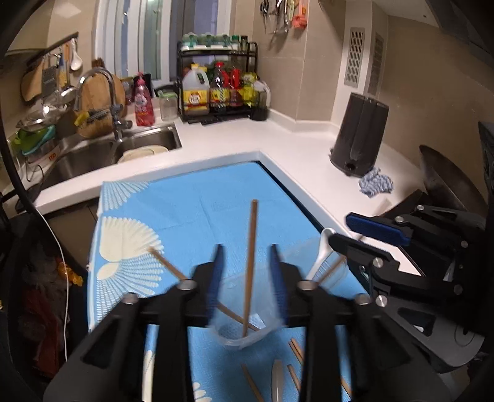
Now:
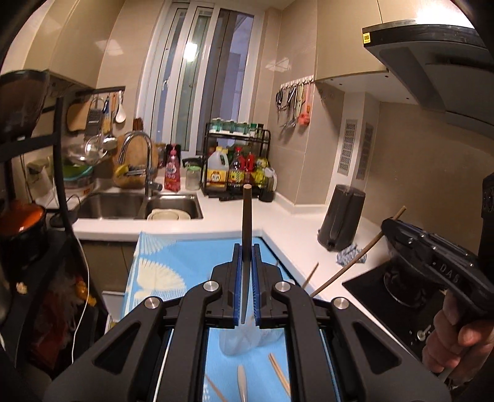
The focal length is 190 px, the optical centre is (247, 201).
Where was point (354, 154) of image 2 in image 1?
[364, 64]
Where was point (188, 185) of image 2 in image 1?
[164, 116]
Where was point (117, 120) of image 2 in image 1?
[73, 68]
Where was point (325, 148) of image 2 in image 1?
[328, 56]
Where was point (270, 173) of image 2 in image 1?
[261, 86]
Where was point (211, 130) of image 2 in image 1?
[183, 47]
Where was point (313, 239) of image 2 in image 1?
[326, 161]
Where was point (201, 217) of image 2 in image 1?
[180, 147]
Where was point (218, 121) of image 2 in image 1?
[191, 37]
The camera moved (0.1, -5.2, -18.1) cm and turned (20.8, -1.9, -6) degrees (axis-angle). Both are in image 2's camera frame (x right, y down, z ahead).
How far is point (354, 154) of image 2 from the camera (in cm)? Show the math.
In image 1: (364, 64)
Lens distortion: too large to triangulate
Estimated depth ≈ 83.1 cm
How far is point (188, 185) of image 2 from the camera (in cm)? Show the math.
In image 1: (164, 116)
Lens distortion: too large to triangulate
Estimated depth ≈ 116.1 cm
